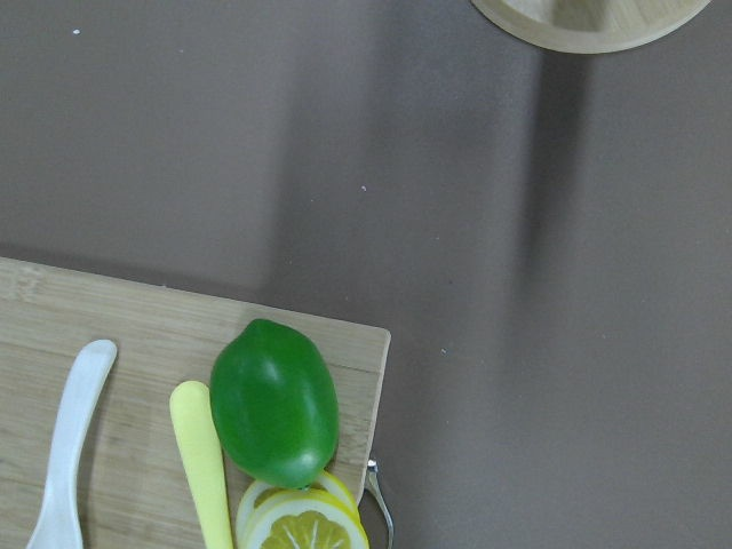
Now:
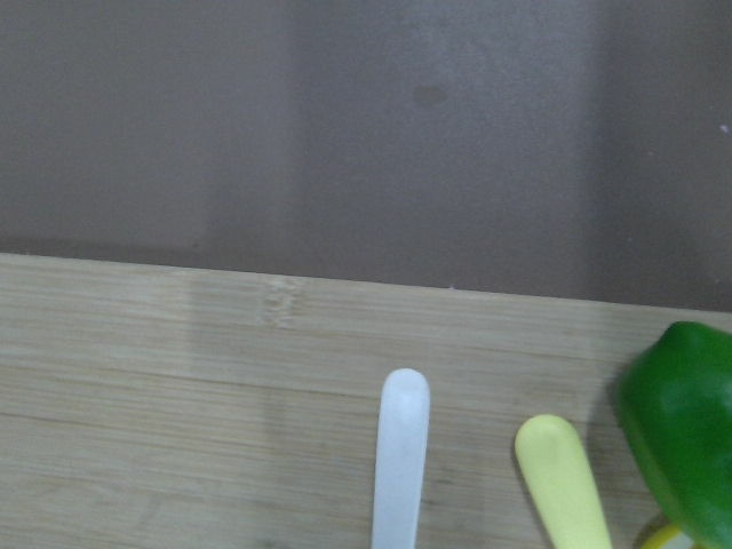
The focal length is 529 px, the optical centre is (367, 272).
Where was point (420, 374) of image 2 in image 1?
[114, 344]
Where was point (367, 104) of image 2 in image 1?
[120, 145]
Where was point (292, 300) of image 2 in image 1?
[36, 282]
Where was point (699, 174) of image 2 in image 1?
[342, 220]
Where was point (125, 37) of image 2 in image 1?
out of view
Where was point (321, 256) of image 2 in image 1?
[75, 253]
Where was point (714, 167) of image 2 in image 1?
[353, 216]
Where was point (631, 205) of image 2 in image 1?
[294, 237]
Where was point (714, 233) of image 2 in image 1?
[348, 264]
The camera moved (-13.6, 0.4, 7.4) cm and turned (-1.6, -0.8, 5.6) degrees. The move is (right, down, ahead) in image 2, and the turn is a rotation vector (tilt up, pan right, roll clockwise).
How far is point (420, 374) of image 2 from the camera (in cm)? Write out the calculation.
Match in image 1: (114, 344)
Lens distortion: small
Corrected for the turn = (114, 344) rotated by (1.6, 0.8, -5.6) degrees = (131, 352)
Shift in x = 131 - 420 = -289 px
Pixels from centre = 131 - 367 = -236 px
Depth = (focal length · move right - pixels from centre · move ahead) / shift = (529 · (-13.6) - (-236) · 7.4) / (-289) = (-7194.4 - (-1746.4)) / (-289) = -5448 / (-289) = 18.9 cm
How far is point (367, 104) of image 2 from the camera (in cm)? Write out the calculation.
Match in image 1: (120, 145)
Lens distortion: small
Corrected for the turn = (120, 145) rotated by (1.6, 0.8, -5.6) degrees = (115, 155)
Shift in x = 115 - 367 = -252 px
Pixels from centre = 115 - 367 = -252 px
Depth = (focal length · move right - pixels from centre · move ahead) / shift = (529 · (-13.6) - (-252) · 7.4) / (-252) = (-7194.4 - (-1864.8)) / (-252) = -5329.6 / (-252) = 21.1 cm
